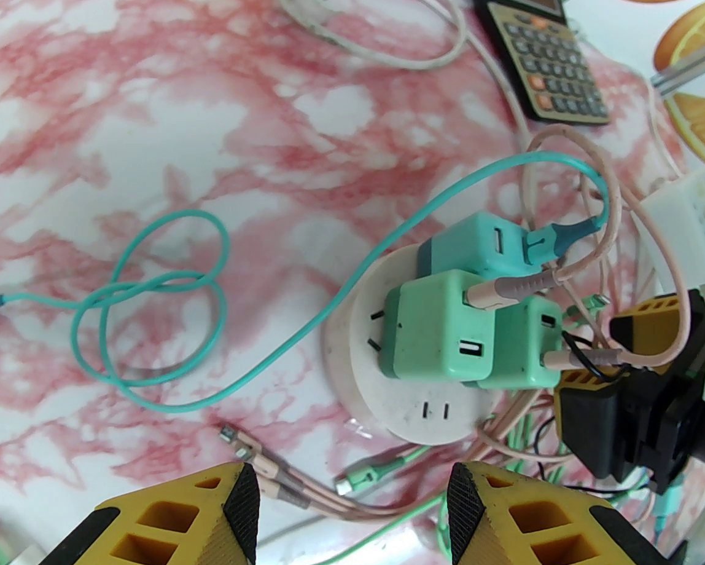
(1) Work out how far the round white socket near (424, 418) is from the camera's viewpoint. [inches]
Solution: 7.7
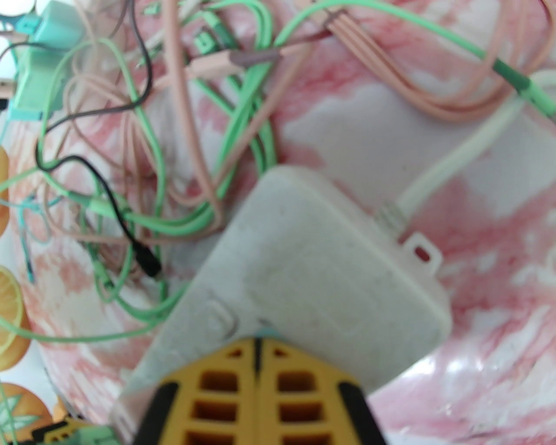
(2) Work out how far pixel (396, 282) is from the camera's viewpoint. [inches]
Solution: 2.6
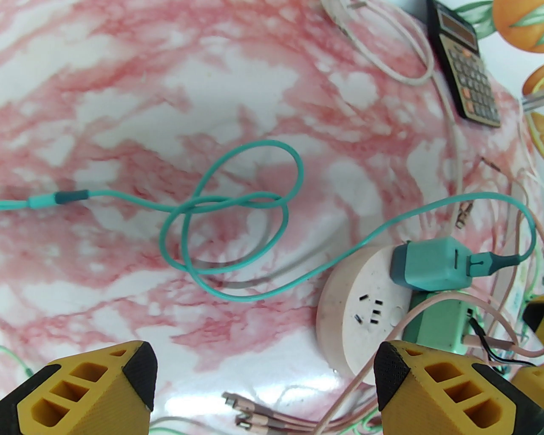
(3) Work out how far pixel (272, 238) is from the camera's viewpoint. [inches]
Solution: 7.1
